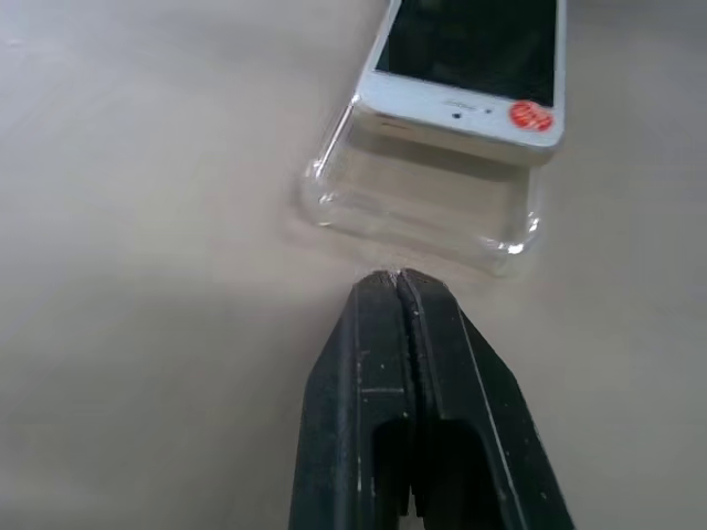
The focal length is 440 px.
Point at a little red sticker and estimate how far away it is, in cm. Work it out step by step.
Location: (528, 116)
Endpoints: (509, 110), (552, 121)
Span in the image = sqrt((552 - 509)**2 + (121 - 110)**2) = 44 px
True span ~ 1.0 cm
Depth = focal length * true span / span in the image = 440 * 1.0 / 44 = 10.0 cm
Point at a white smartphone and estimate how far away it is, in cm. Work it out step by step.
Location: (462, 74)
Endpoints: (359, 80), (564, 83)
Span in the image = sqrt((564 - 359)**2 + (83 - 80)**2) = 205 px
True span ~ 5.4 cm
Depth = focal length * true span / span in the image = 440 * 5.4 / 205 = 11.6 cm
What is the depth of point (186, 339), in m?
0.092
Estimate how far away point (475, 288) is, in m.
0.103
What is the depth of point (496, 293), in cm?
10.3
